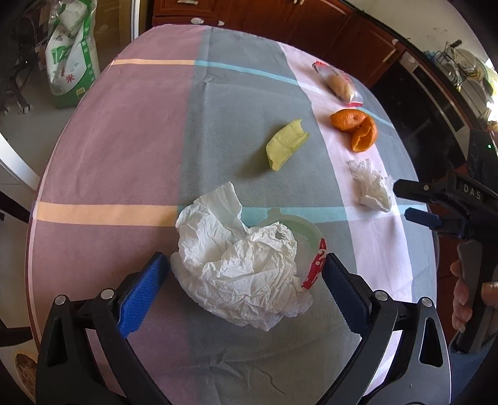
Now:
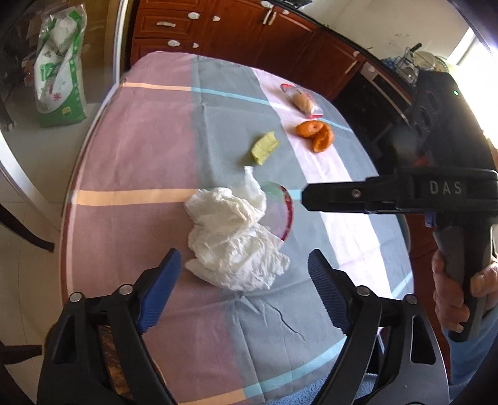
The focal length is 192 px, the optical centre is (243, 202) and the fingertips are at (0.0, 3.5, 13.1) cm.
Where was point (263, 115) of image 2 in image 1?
[289, 97]
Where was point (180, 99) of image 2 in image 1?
[177, 75]
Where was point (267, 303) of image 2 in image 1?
[254, 368]
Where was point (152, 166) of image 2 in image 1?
[120, 170]
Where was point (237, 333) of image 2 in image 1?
[209, 395]
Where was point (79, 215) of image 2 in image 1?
[38, 233]
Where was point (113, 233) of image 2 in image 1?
[68, 261]
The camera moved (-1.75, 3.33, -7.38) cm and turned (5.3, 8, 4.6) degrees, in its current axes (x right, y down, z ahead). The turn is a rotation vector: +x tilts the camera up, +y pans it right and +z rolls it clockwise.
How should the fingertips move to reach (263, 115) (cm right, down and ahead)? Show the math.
Match in image 1: (289, 97)
Lens distortion: too large to triangulate
Depth ≈ 31.2 cm
Right of the camera ≈ 3.5 cm
Down from the camera ≈ -15.4 cm
From the fingertips = (right, down, depth) − fingertips = (3.5, -15.4, 31.2) − (0.0, 3.5, 13.1) = (3.5, -18.9, 18.1) cm
Between the fingers? no
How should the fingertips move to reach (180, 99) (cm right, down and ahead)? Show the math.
Match in image 1: (177, 75)
Lens distortion: too large to triangulate
Depth ≈ 25.4 cm
Right of the camera ≈ -9.7 cm
Down from the camera ≈ -15.9 cm
From the fingertips = (right, down, depth) − fingertips = (-9.7, -15.9, 25.4) − (0.0, 3.5, 13.1) = (-9.7, -19.4, 12.3) cm
Between the fingers? no
